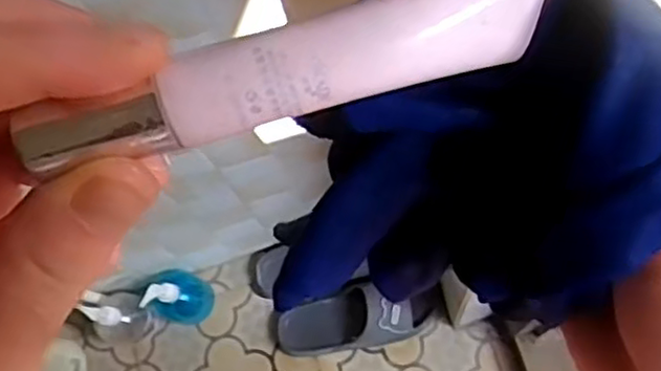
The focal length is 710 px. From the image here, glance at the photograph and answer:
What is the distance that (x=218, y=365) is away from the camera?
4.078ft

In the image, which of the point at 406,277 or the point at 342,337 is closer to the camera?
the point at 406,277

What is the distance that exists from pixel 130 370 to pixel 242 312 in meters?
0.205

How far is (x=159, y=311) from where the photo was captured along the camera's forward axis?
1.231 metres

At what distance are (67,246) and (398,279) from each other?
0.127 meters

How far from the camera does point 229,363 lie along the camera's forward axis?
1.241 m

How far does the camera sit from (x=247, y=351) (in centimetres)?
124.8

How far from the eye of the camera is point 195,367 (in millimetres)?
1244

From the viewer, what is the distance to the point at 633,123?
138mm

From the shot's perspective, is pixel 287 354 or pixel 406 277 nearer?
pixel 406 277

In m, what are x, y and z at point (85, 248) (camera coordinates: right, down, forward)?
(-0.048, 0.013, 0.149)

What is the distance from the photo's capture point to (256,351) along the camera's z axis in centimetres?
124.8

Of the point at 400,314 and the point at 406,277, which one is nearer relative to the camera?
the point at 406,277

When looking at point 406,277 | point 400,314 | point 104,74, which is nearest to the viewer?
point 104,74

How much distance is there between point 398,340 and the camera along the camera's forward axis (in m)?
1.196

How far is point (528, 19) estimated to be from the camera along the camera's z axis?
150mm

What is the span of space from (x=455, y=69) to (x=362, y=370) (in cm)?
109.8

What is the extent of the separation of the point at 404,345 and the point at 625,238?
1.088 m

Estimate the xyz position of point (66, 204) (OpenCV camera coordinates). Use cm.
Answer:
(-5.1, 0.4, 14.6)

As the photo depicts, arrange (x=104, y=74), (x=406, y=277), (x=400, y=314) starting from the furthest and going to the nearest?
(x=400, y=314) > (x=406, y=277) > (x=104, y=74)

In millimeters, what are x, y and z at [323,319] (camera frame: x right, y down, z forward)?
(-11, 226, 1214)

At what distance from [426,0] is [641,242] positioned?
67 mm

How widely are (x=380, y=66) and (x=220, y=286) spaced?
1.152 m
